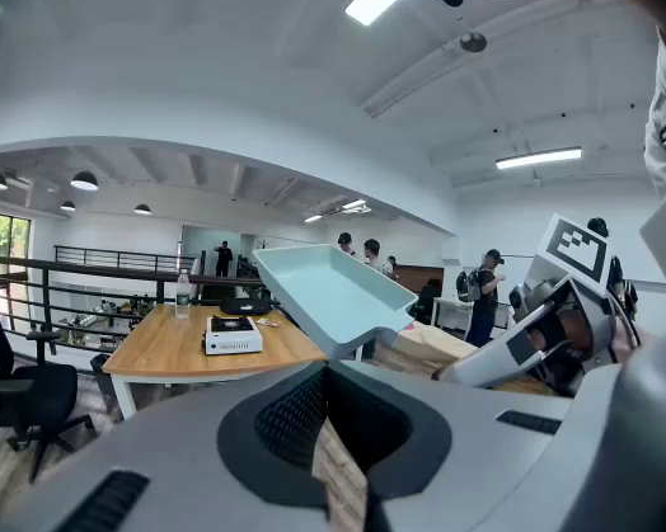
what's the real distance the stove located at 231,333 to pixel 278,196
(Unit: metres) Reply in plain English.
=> Estimated: 5.45m.
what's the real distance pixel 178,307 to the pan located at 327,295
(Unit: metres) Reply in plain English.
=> Estimated: 1.25m.
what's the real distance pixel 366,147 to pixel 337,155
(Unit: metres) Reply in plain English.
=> Estimated: 0.56m.
